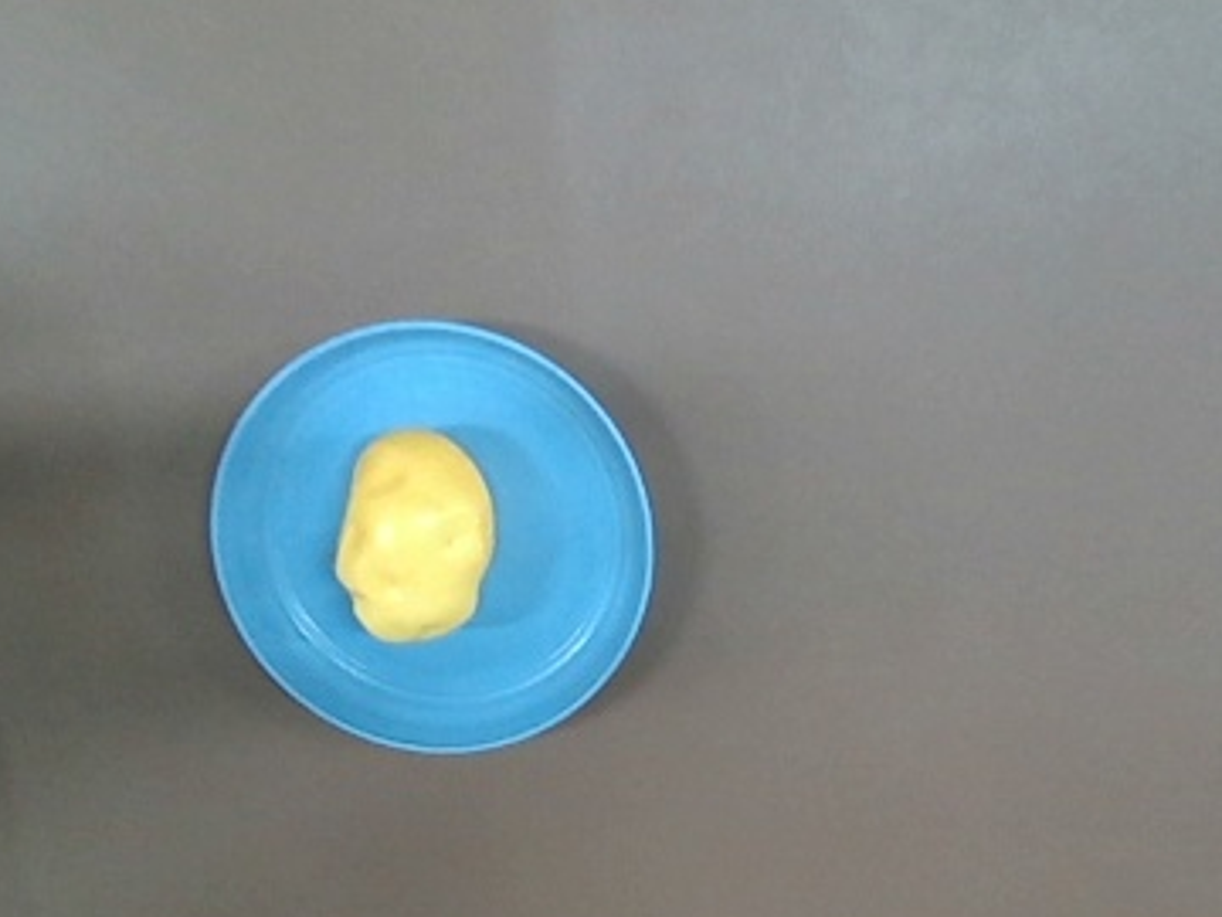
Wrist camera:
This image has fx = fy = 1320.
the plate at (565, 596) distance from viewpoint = 0.608 m.
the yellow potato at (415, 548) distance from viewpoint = 0.550 m.
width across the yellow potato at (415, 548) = 0.064 m.
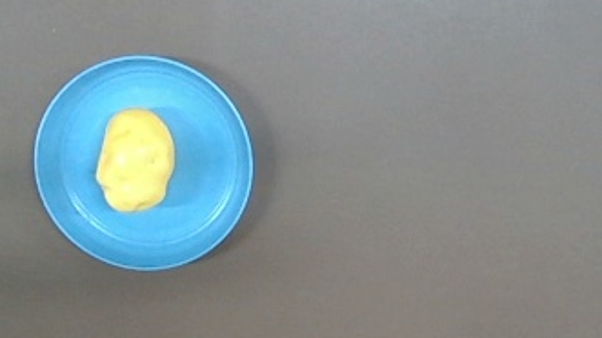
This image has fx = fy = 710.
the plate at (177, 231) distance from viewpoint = 0.667 m.
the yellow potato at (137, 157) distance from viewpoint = 0.602 m.
